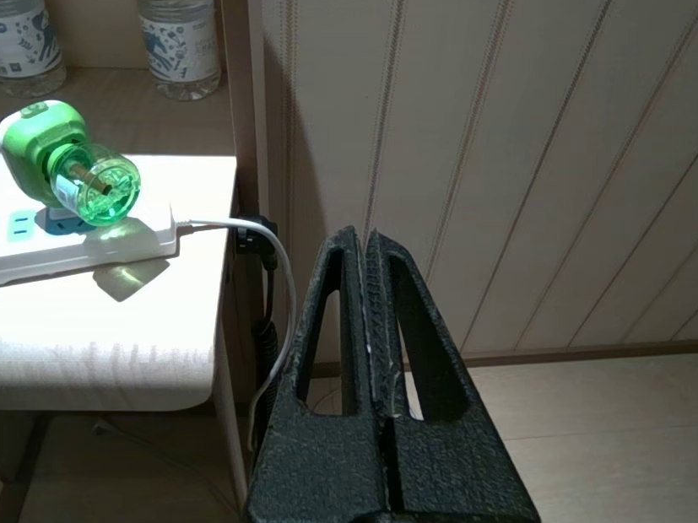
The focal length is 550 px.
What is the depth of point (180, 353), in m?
0.365
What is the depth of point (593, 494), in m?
1.116
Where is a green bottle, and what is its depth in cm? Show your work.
Position in the image: (75, 175)
Endpoints: (34, 199), (89, 141)
Apparent span = √((89 - 34)² + (199 - 141)²) = 80 px
True span ≈ 5.1 cm
Depth = focal length · true span / apparent span = 550 · 5.1 / 80 = 35.1 cm
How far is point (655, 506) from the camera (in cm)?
109.5
